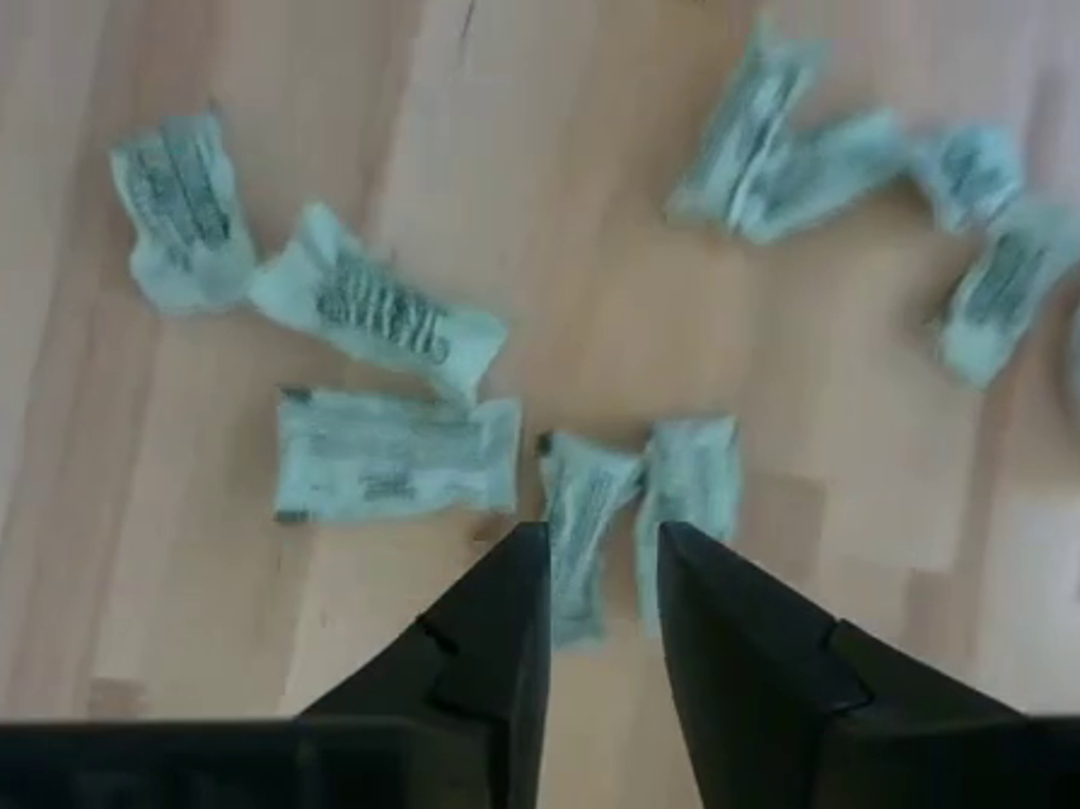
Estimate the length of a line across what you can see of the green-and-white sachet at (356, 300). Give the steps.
Physical size ~ 5.4 cm
Endpoints: (283, 253), (479, 380)
Apparent size = sqrt((479 - 283)**2 + (380 - 253)**2) = 234 px
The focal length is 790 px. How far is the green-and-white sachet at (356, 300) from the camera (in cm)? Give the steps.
Depth = focal length * physical size / apparent size = 790 * 5.4 / 234 = 18.2 cm
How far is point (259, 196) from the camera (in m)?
0.19
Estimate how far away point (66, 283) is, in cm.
18.3
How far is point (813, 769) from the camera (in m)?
0.06
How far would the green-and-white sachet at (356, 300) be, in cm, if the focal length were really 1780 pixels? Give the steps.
Depth = focal length * physical size / apparent size = 1780 * 5.4 / 234 = 41.1 cm
